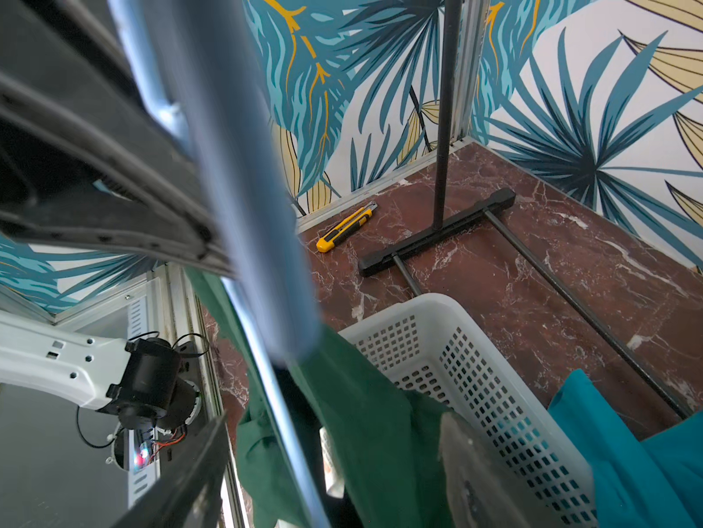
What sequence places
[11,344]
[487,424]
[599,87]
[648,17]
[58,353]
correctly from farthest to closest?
[599,87]
[648,17]
[487,424]
[58,353]
[11,344]

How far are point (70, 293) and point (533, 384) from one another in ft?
2.73

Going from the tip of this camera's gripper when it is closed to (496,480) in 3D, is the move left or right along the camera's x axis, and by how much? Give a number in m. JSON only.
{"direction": "right", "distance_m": 0.041}

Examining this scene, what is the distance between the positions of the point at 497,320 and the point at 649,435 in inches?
7.47

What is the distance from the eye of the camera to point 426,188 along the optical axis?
65.8 cm

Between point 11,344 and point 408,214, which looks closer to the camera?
point 11,344

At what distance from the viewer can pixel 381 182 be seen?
28.10 inches

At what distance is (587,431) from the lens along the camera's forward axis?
1.102 feet

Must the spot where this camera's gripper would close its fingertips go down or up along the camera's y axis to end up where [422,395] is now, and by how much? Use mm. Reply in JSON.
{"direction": "down", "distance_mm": 108}

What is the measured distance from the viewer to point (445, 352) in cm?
40.7

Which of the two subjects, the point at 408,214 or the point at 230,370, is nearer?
the point at 230,370

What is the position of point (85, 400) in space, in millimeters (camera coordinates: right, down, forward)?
(-282, 135, 297)

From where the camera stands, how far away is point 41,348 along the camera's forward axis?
270mm

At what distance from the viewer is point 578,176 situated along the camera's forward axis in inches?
22.98

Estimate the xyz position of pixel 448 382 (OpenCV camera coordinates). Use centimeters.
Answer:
(13.0, 15.0, 41.3)

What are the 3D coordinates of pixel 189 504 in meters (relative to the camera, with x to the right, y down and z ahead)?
(-0.040, 0.055, 0.071)

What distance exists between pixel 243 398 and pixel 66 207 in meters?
0.44

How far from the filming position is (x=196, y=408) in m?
0.43

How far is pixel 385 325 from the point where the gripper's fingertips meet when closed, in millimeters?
288

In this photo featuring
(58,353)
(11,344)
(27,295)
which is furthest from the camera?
(27,295)

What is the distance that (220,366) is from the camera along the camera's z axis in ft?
1.57

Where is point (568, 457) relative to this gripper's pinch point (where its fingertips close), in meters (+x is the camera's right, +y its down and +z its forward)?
(0.196, 0.110, 0.181)

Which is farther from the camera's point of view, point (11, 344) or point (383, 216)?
point (383, 216)

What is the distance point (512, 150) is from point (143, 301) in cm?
84.7

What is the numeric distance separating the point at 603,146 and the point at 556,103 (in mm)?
107

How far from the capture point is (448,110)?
0.37 meters
